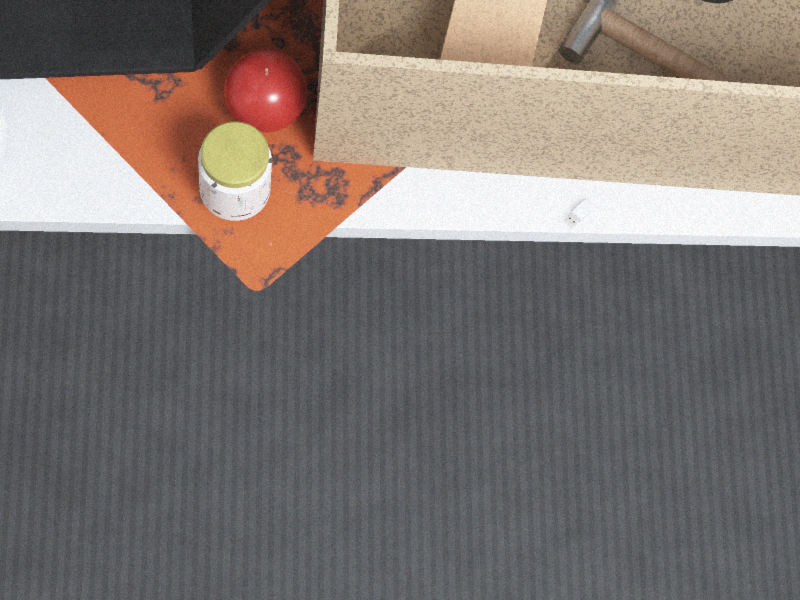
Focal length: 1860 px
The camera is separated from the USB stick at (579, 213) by 1.9 m.
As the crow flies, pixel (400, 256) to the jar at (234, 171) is 0.8 m.
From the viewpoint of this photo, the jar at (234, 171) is 1.8 m away.
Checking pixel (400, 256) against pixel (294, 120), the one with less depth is pixel (294, 120).
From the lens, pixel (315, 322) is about 2.5 m away.
